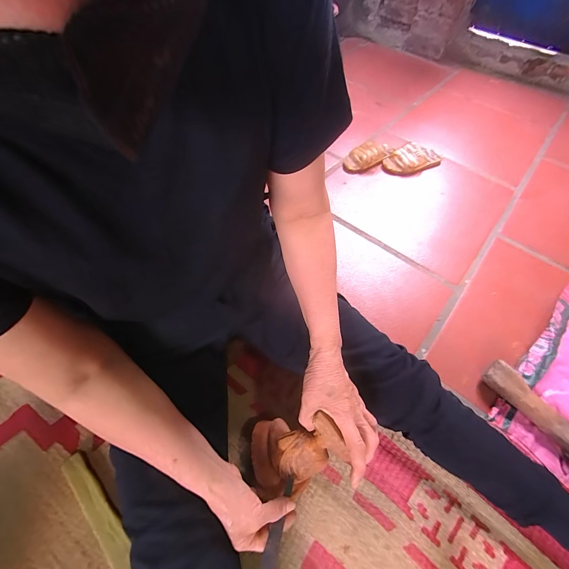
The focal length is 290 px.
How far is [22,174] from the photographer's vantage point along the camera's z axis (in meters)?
0.158

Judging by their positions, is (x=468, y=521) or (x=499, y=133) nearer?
(x=468, y=521)

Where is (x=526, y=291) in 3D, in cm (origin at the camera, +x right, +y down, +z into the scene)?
(57.8, 1.6, 68.8)

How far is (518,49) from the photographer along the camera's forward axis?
1270 mm

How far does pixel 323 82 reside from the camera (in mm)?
242

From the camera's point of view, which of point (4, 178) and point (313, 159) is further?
point (313, 159)

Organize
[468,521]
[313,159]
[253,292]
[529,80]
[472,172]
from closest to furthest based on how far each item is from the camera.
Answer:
[313,159] < [253,292] < [468,521] < [472,172] < [529,80]

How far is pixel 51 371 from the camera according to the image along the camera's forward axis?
0.832ft

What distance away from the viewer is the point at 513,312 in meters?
0.662

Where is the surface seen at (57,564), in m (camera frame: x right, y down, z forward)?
(-0.332, 0.409, 0.421)

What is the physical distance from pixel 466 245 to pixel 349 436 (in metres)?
0.659

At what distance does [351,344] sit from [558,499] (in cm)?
41.5

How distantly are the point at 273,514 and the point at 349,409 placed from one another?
6.54 inches

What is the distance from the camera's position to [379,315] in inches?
26.36

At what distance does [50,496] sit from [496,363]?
32.34 inches

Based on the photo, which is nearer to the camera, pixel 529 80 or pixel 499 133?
pixel 499 133

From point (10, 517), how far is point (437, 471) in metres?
0.697

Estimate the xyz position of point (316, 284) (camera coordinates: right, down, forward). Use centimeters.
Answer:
(4.3, 0.0, 38.9)

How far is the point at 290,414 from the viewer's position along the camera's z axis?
1.794 feet

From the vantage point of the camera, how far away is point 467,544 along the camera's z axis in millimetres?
439

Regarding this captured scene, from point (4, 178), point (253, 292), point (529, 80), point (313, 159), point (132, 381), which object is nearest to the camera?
point (4, 178)

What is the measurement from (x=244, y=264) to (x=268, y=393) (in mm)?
321

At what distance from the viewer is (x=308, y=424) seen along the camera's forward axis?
1.215 ft
